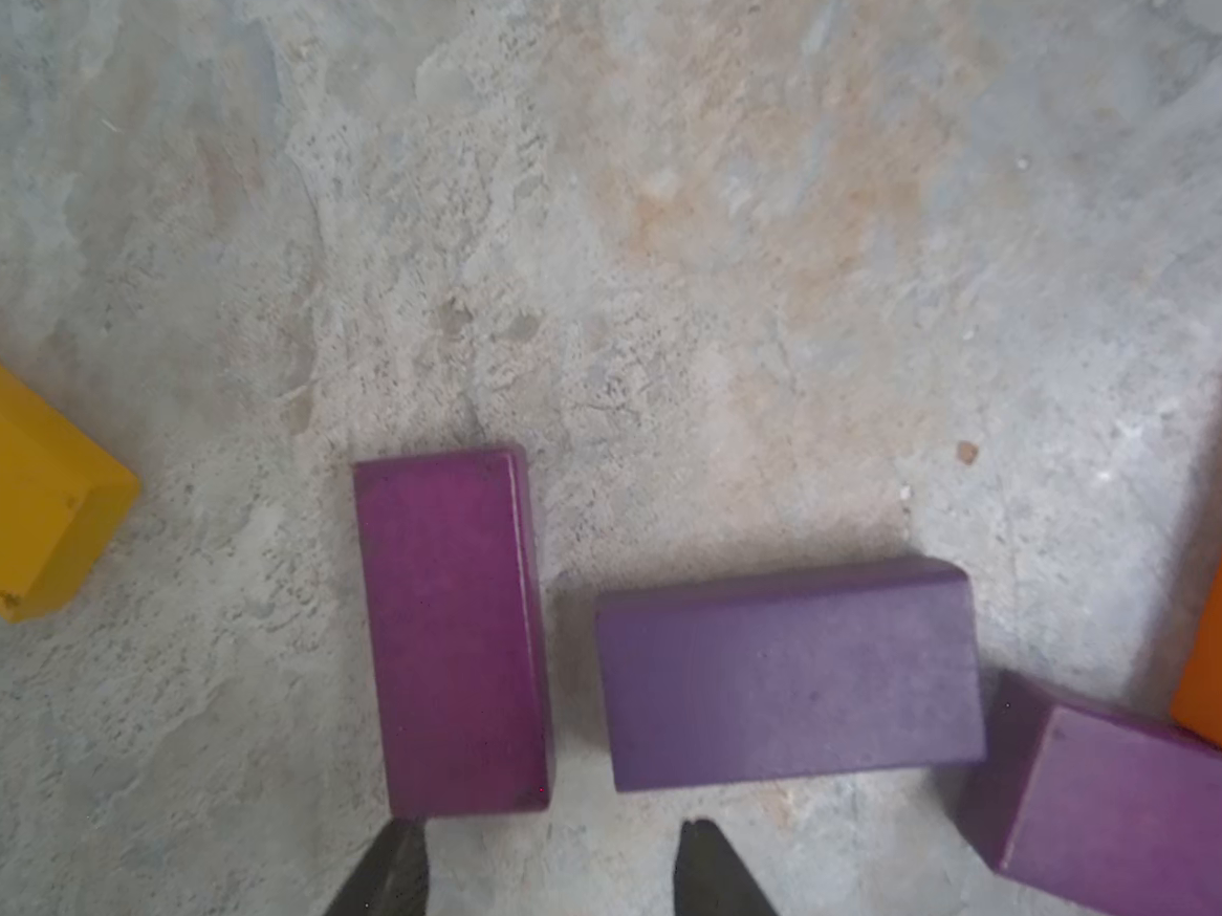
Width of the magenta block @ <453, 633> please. 2.8 centimeters
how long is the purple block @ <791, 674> 5.9 centimeters
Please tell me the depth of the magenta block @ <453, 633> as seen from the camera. 11.6 centimeters
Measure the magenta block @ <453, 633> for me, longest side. 5.7 centimeters
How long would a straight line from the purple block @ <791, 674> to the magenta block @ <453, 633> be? 5.5 centimeters
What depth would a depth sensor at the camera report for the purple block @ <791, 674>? 11.2 centimeters
